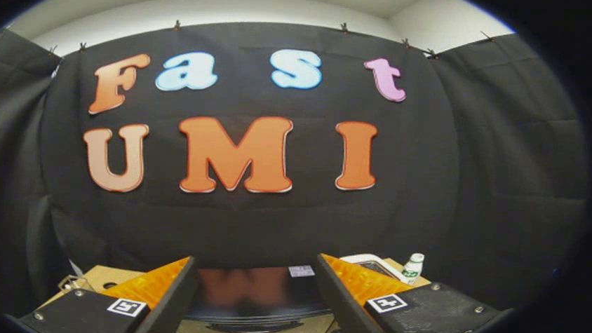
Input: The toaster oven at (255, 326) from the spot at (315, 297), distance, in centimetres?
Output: Approx. 13.5 cm.
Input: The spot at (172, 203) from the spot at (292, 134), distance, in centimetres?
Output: Approx. 47.3 cm.
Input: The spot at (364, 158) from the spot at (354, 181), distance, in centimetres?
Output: Approx. 10.6 cm.
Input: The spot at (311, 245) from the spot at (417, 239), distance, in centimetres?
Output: Approx. 52.4 cm.
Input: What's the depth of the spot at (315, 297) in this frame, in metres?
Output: Approx. 0.374 m.
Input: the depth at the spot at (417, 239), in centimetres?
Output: Approx. 90.0 cm.
